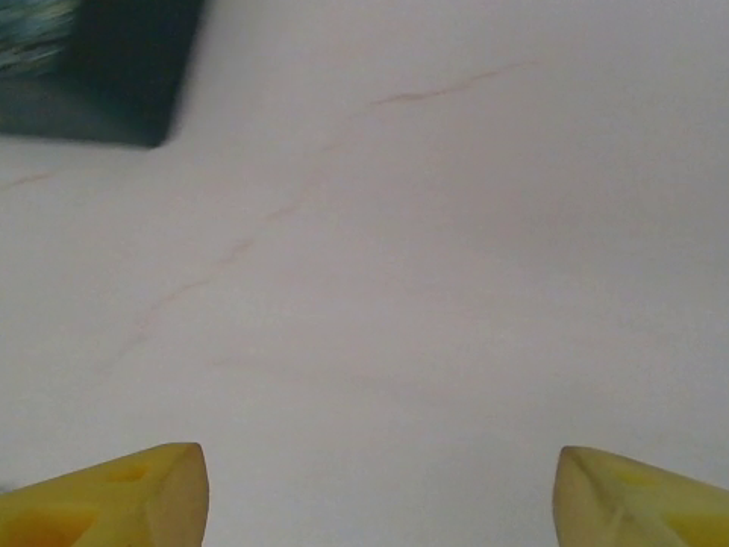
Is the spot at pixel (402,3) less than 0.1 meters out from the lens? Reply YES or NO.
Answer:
NO.
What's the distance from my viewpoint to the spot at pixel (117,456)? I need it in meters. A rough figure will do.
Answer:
0.26 meters.
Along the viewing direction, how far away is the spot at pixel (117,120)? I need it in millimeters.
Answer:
265 millimeters.
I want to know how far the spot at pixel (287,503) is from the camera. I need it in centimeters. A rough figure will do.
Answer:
23 centimeters.
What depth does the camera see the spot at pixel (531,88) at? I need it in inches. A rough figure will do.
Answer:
9 inches.
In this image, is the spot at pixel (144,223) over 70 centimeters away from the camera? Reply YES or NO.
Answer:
NO.
